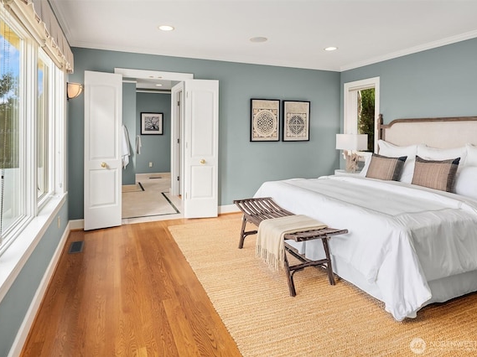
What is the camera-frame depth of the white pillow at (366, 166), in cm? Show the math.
Edge pixels: (367, 152), (364, 177)
Real size across the line of sight ~ 34.5 cm
Apparent size = sqrt((367 - 364)**2 + (177 - 152)**2) = 25 px
Focal length ~ 320 px
Depth = focal length * real size / apparent size = 320 * 34.5 / 25 = 441.6 cm
